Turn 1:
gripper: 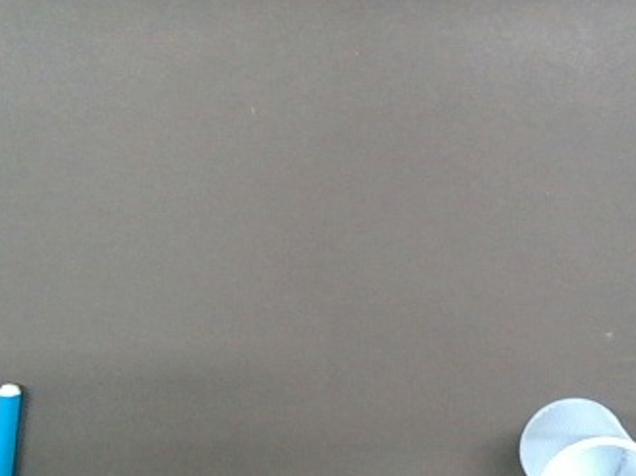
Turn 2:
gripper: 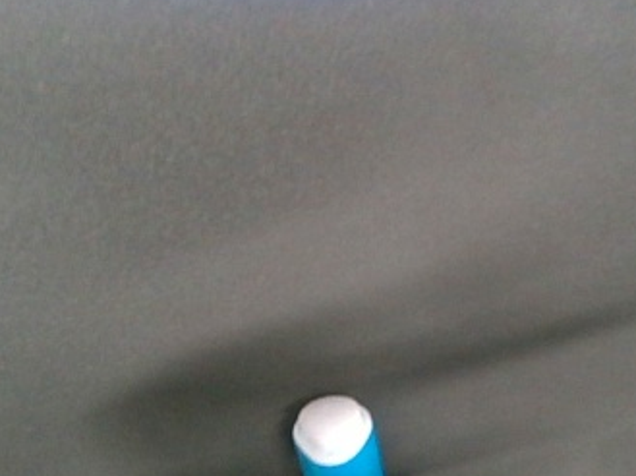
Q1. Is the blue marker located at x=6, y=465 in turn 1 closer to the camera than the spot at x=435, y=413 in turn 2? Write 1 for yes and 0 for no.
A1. 0

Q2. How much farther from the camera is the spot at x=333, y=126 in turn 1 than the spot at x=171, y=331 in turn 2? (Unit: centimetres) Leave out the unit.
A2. 41.0

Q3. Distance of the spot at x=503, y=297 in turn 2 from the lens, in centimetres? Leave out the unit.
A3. 13.5

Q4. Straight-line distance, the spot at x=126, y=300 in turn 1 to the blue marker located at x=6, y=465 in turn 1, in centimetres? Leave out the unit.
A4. 16.6

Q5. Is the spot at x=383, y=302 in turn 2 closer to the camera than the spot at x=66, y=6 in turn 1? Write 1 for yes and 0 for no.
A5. 1

